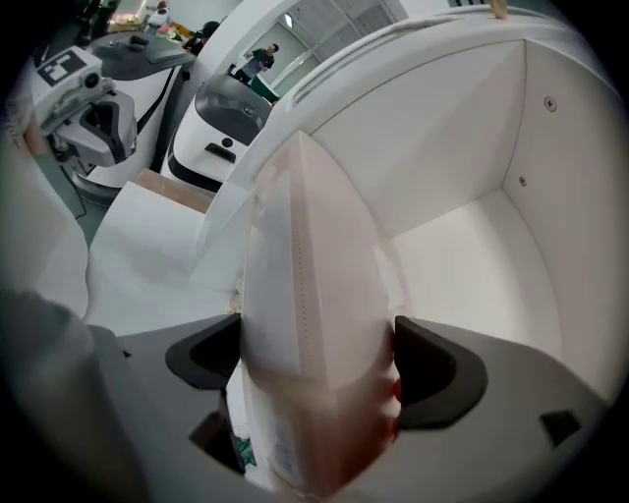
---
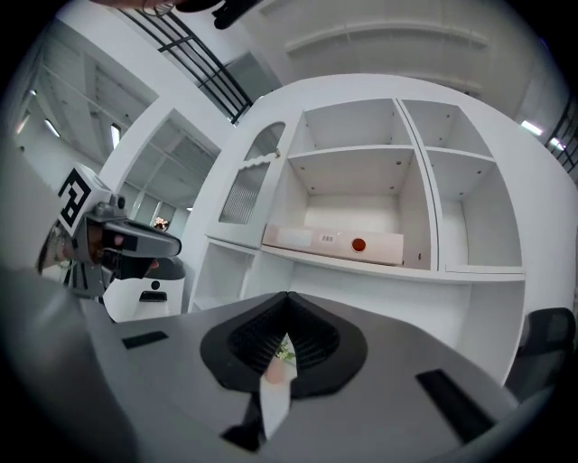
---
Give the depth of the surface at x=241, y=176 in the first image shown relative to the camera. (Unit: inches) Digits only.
15.5
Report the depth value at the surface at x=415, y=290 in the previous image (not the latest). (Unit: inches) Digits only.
7.9
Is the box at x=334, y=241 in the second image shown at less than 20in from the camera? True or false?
true
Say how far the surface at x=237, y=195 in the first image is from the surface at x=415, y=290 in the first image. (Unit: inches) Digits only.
20.4
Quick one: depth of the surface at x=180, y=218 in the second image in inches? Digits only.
191.6
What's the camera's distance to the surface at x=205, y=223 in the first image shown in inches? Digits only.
19.3
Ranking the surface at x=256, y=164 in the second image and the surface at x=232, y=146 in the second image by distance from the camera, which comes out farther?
surface at x=232, y=146 in the second image
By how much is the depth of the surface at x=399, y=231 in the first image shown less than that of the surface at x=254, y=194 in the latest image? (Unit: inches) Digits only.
7.8
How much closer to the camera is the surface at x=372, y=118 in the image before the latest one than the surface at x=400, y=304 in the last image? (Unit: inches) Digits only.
9.9
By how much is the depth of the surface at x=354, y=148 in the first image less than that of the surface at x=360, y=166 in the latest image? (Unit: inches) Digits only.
10.5
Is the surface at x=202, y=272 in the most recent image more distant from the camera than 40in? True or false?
false
